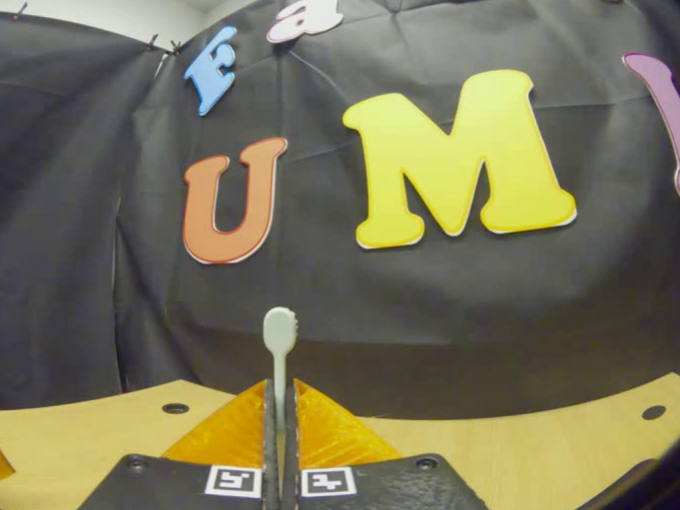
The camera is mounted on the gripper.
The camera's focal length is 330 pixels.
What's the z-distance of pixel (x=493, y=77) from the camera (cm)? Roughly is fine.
43 cm
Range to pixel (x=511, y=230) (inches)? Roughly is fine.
16 in
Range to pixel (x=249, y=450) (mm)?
82 mm
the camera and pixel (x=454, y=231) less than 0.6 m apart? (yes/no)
yes
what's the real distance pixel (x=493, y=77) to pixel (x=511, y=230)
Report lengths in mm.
306 mm
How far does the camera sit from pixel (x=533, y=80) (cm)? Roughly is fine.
39 cm
